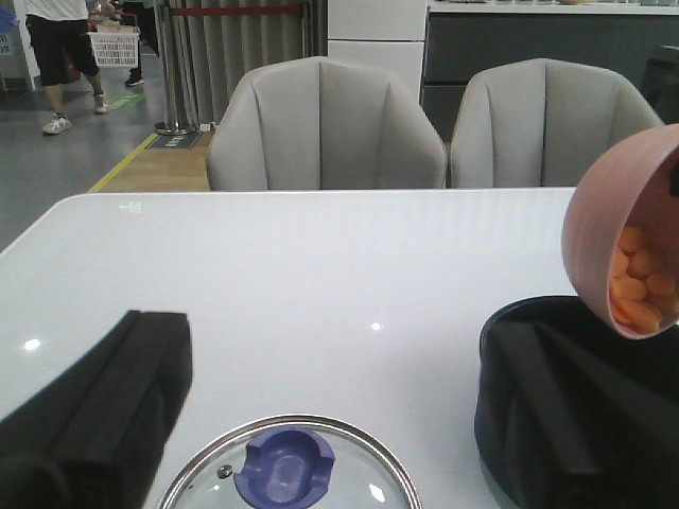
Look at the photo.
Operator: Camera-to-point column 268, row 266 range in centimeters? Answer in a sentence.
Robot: Relative to the camera, point column 268, row 266 sits at a depth of 64.7 centimeters.
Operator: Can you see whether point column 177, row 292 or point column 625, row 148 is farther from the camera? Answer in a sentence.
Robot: For point column 177, row 292 versus point column 625, row 148, the deeper object is point column 177, row 292.
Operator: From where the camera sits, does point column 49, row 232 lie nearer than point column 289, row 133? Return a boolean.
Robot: true
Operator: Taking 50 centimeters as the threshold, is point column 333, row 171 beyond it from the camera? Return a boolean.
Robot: true
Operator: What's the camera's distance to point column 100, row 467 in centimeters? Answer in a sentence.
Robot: The camera is separated from point column 100, row 467 by 6.9 centimeters.
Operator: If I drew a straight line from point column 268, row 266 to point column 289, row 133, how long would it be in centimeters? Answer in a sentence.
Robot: The distance from point column 268, row 266 to point column 289, row 133 is 55.3 centimeters.
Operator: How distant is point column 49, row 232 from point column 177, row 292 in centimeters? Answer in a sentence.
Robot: The vector from point column 177, row 292 to point column 49, row 232 has a length of 24.8 centimeters.
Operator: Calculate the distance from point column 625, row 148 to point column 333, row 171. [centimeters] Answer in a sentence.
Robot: The actual distance between point column 625, row 148 and point column 333, row 171 is close to 90.9 centimeters.
